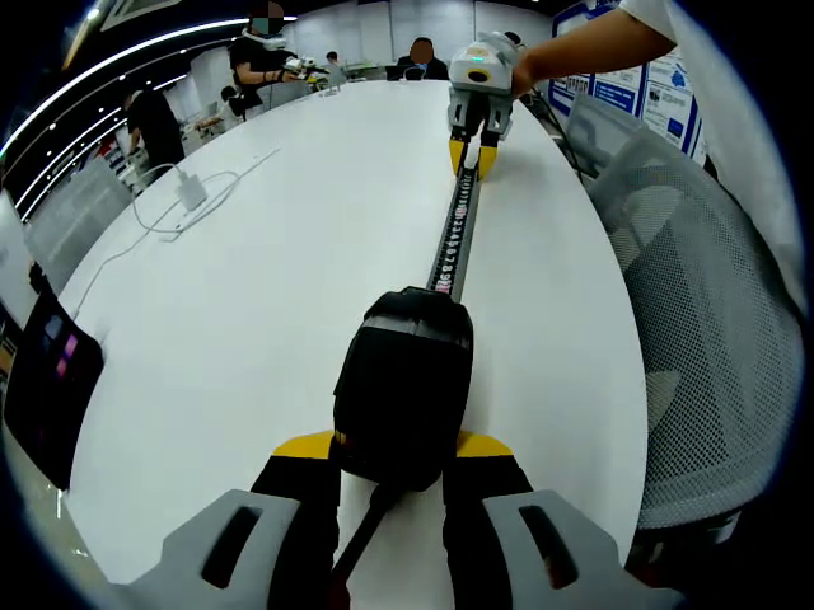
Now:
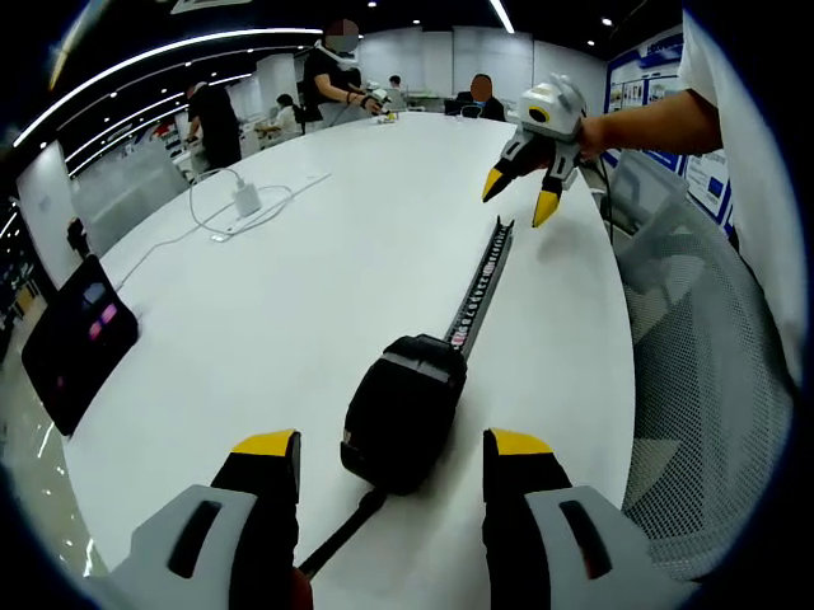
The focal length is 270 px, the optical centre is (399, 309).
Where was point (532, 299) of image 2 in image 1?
[512, 241]
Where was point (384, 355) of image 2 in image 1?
[367, 321]
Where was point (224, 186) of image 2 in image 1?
[167, 184]
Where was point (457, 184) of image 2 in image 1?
[410, 139]
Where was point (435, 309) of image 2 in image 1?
[410, 264]
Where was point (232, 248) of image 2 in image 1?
[183, 245]
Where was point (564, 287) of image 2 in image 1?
[542, 226]
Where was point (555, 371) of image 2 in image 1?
[552, 314]
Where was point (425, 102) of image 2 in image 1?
[366, 72]
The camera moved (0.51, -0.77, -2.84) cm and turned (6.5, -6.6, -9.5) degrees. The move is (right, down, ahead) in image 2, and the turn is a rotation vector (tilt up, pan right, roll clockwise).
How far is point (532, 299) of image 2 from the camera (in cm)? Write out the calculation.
Same point in image 1: (512, 241)
Lens distortion: too large to triangulate
Depth by eye ~ 26.4 cm
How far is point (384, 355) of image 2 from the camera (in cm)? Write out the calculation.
Same point in image 1: (367, 321)
Lens distortion: small
Without the rotation = (367, 321) rotated by (-6.5, 6.6, 9.5) degrees = (394, 349)
Disparity in x = 394 - 384 = 10 px
Pixels from centre = 394 - 399 = -5 px
Depth = (focal length * move right - pixels from centre * move ahead) / disparity = (270 * 0.51 - (-5) * (-2.84)) / 10 = (137.7 - 14.2) / 10 = 123.5 / 10 = 12.3 cm
